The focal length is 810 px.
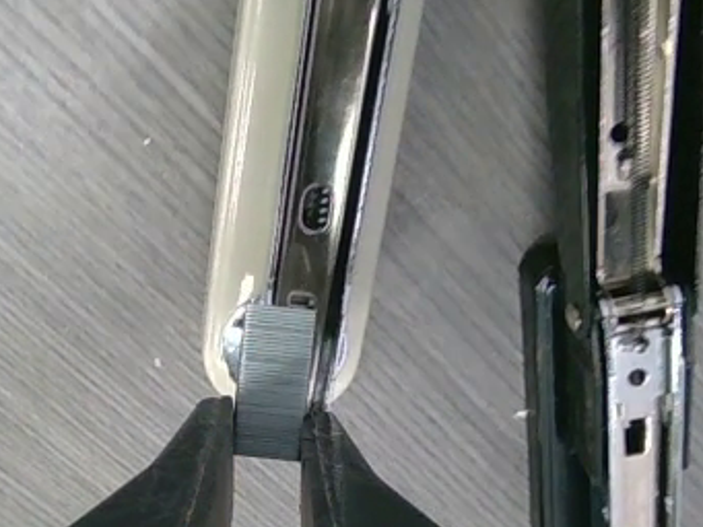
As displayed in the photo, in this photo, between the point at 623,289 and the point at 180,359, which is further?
the point at 180,359

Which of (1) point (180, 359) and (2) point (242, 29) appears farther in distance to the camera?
(1) point (180, 359)

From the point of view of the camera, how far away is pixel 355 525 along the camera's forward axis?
87mm

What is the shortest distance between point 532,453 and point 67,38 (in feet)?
0.483

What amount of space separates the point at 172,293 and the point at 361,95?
0.069 meters

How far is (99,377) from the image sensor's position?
0.618ft

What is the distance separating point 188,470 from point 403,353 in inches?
3.81

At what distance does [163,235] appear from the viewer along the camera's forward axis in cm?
17.6

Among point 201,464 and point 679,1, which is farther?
point 679,1

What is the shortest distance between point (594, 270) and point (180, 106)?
9.0 cm

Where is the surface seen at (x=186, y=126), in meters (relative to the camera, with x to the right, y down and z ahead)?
(-0.034, -0.028, 0.167)

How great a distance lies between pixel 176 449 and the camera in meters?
0.113

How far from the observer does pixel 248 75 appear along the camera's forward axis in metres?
0.158

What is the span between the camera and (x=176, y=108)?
0.541ft

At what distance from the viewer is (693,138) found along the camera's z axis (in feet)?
0.503

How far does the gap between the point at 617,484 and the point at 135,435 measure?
114 mm

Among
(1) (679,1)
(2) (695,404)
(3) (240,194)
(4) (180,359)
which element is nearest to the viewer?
(1) (679,1)

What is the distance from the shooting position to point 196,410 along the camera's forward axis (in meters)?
0.136

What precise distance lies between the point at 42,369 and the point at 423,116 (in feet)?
0.345

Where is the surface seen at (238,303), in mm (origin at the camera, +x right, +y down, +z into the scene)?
(-23, 8, 163)

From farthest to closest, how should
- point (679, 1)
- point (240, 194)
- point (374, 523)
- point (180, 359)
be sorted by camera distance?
1. point (180, 359)
2. point (240, 194)
3. point (679, 1)
4. point (374, 523)

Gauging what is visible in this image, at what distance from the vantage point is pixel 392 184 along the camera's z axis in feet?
0.579

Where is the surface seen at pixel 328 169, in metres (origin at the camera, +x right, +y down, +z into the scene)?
(-0.004, -0.016, 0.144)
